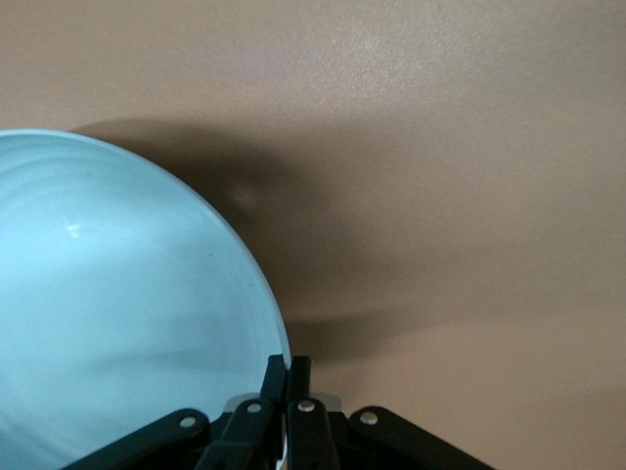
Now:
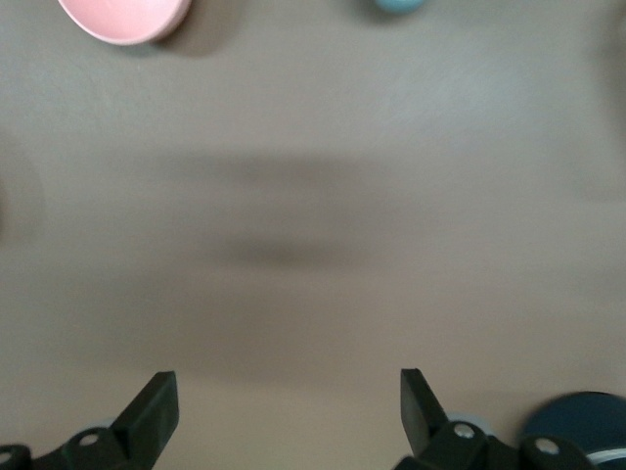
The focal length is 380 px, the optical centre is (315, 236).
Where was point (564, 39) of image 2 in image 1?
out of view
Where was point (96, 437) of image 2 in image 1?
on the gripper
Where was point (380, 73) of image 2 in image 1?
[197, 44]
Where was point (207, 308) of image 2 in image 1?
out of view
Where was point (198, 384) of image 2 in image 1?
out of view
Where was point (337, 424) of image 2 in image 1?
out of view
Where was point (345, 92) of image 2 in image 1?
[139, 109]
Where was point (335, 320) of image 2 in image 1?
out of view
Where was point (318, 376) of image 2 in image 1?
out of view
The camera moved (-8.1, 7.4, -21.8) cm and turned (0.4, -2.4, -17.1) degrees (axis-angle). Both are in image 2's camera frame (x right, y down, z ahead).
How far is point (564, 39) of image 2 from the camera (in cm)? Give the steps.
In image 1: out of view, so can't triangulate
Depth by eye ~ 34.5 cm
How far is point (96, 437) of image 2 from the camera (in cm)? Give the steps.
In image 1: it moves with the camera, so can't triangulate
Depth by eye ~ 10.3 cm
